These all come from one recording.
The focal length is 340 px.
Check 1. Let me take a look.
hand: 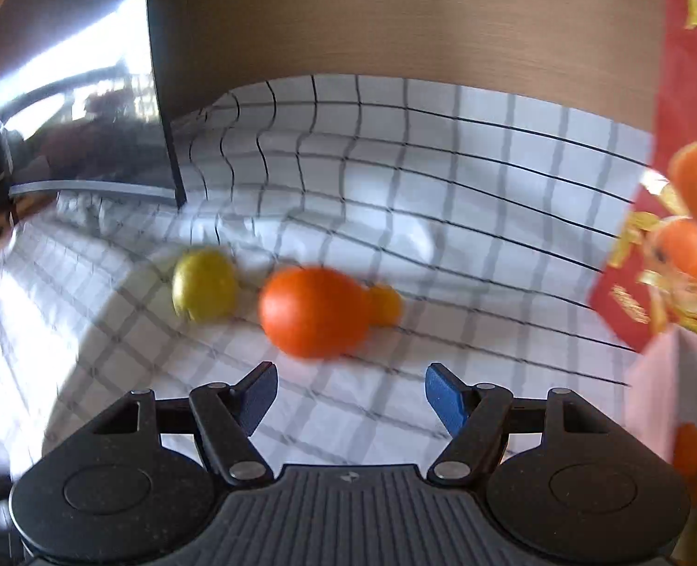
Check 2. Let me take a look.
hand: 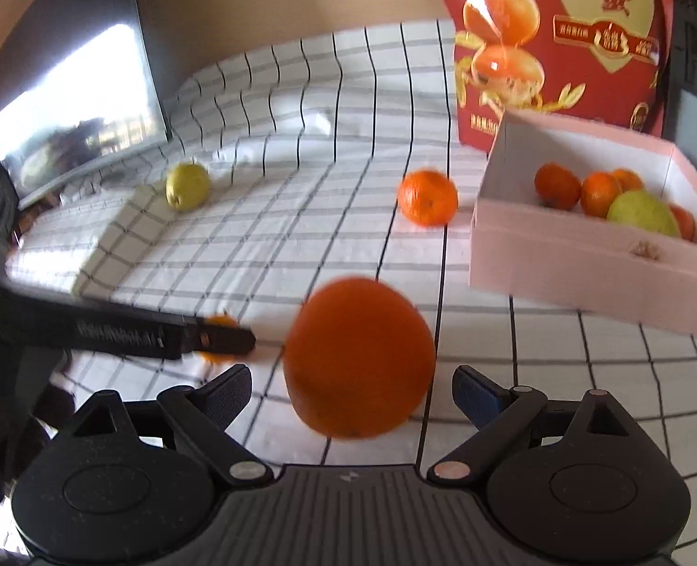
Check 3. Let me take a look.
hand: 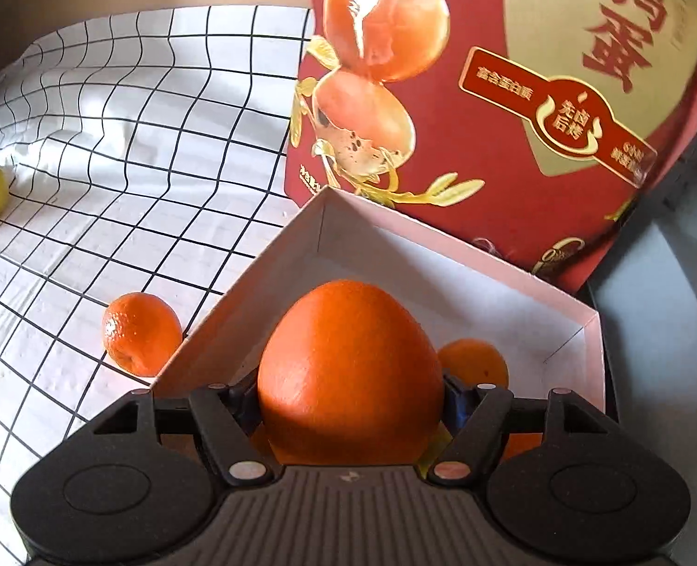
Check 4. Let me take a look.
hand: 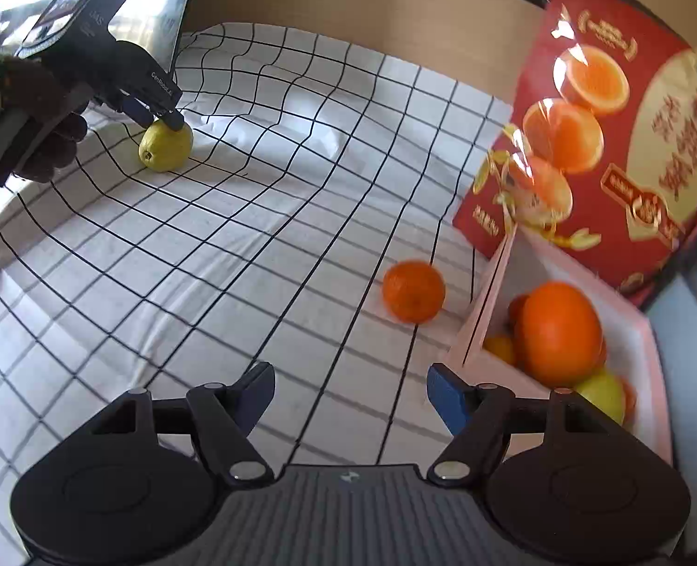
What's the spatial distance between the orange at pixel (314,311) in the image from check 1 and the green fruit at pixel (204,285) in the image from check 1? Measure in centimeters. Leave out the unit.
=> 10.8
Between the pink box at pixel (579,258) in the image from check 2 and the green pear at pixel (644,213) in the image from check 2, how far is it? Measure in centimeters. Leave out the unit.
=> 7.5
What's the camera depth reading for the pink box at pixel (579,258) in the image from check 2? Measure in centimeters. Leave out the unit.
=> 16.8
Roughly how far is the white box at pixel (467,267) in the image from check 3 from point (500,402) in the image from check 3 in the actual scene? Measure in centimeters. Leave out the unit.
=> 13.0
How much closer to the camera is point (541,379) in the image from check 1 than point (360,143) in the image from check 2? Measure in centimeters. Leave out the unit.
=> 17.9
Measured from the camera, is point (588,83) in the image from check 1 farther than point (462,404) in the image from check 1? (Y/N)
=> Y
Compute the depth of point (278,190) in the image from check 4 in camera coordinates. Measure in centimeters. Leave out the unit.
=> 36.9
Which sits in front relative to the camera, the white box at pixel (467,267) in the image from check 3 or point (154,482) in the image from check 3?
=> point (154,482) in the image from check 3
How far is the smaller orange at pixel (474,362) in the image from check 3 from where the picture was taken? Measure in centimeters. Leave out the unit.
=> 17.5
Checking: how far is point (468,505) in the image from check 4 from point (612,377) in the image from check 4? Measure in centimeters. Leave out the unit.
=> 24.8
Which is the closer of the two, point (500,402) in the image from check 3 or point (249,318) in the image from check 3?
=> point (500,402) in the image from check 3
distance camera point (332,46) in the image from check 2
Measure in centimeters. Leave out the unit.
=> 39.9
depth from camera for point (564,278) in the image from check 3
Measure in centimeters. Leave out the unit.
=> 21.1
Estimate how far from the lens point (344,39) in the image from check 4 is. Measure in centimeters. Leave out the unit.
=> 36.5
